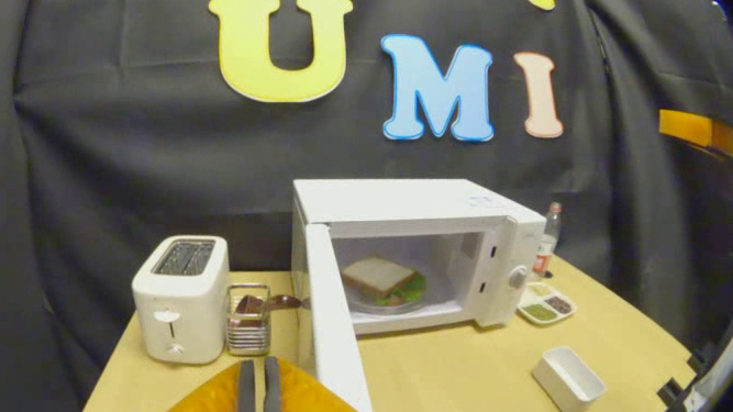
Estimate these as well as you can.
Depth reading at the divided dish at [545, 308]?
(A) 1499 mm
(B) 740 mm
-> B
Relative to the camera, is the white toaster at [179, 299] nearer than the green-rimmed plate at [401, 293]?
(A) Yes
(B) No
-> A
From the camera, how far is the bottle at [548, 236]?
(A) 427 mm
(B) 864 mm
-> B
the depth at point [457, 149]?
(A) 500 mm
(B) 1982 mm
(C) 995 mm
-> C
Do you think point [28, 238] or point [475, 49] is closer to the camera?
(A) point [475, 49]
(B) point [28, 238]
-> B
